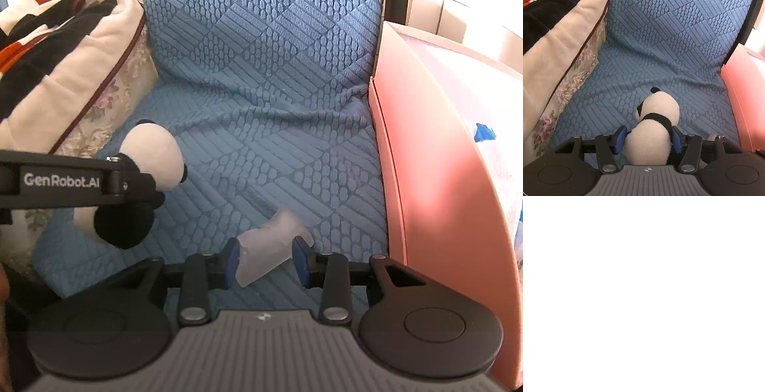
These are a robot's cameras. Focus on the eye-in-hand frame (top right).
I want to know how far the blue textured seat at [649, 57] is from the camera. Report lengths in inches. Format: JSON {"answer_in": 13.0}
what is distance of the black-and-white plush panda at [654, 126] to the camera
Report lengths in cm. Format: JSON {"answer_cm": 12.8}
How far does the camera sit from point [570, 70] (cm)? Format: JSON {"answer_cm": 20.3}
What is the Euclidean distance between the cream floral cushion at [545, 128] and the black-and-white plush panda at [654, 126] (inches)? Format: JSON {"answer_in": 6.5}
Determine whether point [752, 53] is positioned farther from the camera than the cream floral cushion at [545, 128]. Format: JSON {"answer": true}
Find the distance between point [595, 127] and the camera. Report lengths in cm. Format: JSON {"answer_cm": 20.3}
